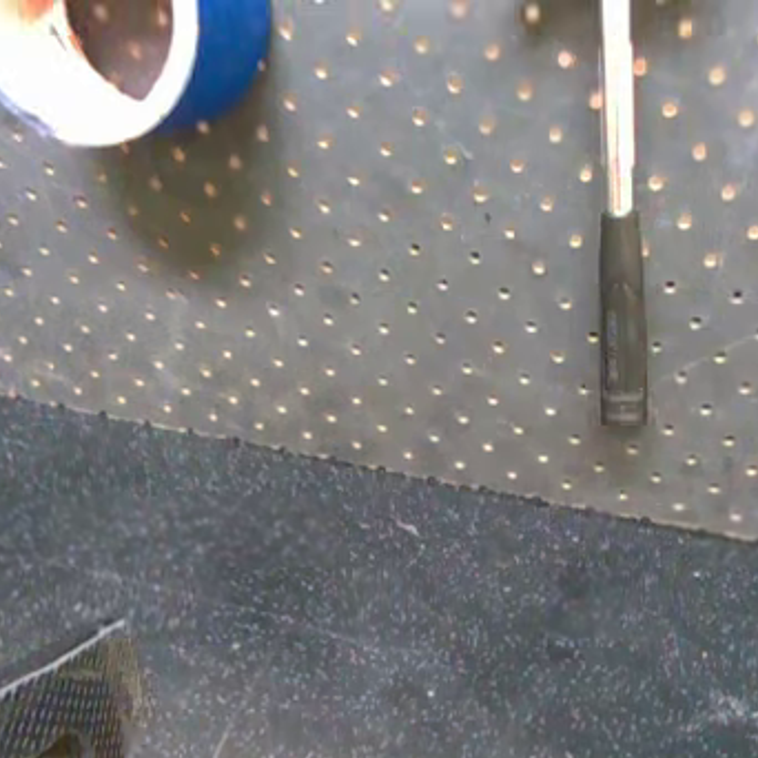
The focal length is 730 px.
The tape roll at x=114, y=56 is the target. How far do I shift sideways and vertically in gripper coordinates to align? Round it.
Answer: left: 15 centimeters, then up: 6 centimeters
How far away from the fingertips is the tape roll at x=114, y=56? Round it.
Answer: 29 centimeters
